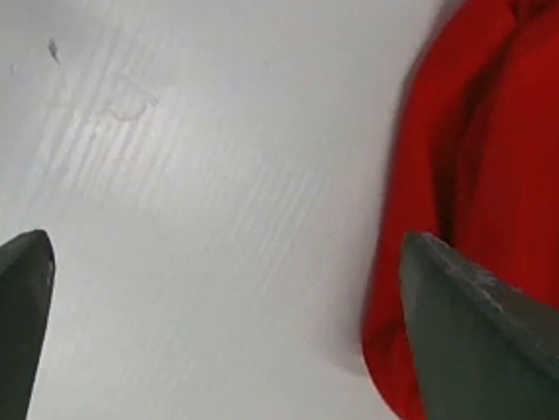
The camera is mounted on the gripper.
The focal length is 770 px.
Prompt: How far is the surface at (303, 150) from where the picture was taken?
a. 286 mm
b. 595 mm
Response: a

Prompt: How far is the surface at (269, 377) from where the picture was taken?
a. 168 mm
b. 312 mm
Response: b

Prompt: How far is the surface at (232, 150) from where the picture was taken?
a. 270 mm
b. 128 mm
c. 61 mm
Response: a

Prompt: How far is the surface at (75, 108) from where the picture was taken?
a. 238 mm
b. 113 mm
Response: a

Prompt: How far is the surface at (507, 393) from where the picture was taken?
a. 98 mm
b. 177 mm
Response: a

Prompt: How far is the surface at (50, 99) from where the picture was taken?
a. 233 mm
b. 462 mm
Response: a

